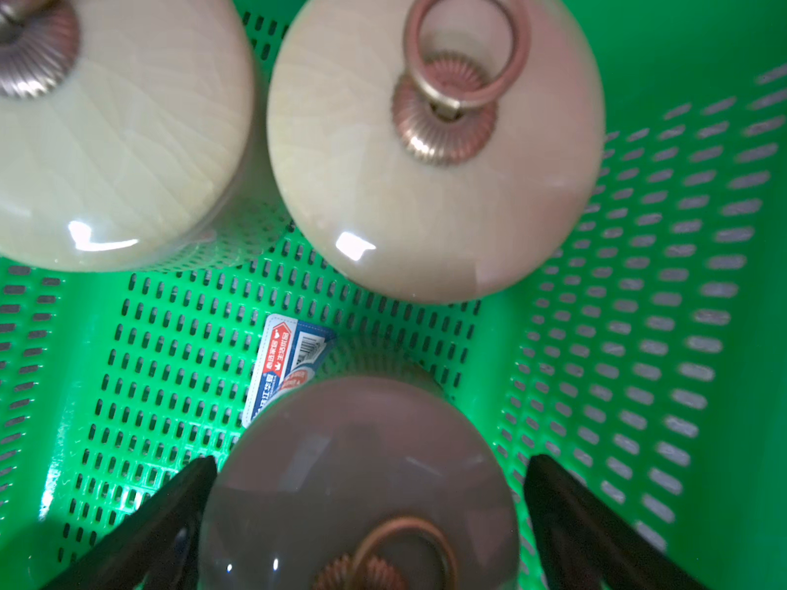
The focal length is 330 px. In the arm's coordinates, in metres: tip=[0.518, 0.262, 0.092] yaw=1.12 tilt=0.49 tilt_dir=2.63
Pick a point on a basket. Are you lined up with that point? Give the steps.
Basket: at (654, 363)
Where the gripper would land: (367, 478)
Error right in the picture ≈ 0.086 m
Error up in the picture ≈ 0.031 m
Picture right, in the arm's axes = (cos(yaw), sin(yaw)) = (cos(1.12), sin(1.12)) = (0.436, 0.900)
Picture up, in the arm's axes = (-sin(yaw), cos(yaw)) = (-0.900, 0.436)
Move = error right · picture right + error up · picture up = 0.086 · (0.436, 0.900) + 0.031 · (-0.900, 0.436) = (0.010, 0.091) m
Target = tip + move = (0.518, 0.262) + (0.010, 0.091) = (0.528, 0.353) m
Distance to move = √(0.010² + 0.091²) = 0.092 m
Lined up (within 0.02 m)? 0.092 ≥ 0.02, so no
